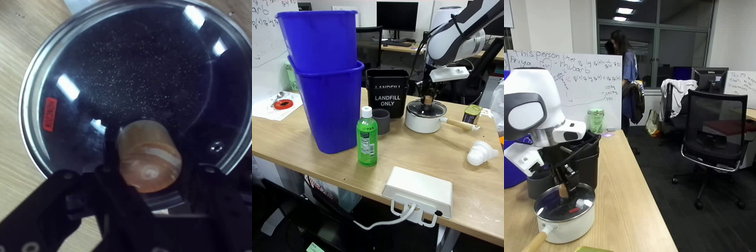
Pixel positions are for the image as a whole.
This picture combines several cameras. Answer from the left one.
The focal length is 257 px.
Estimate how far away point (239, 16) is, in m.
0.233
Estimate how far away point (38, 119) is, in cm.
18.0
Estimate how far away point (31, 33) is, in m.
0.242
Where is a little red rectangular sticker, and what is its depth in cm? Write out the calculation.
Position in the image: (49, 114)
Edge pixels: (46, 130), (51, 97)
Apparent size = √((51 − 46)² + (130 − 97)²) = 33 px
Actual size ≈ 2.4 cm
Distance from the camera = focal length × actual size ÷ apparent size = 257 × 2.4 ÷ 33 = 18.7 cm
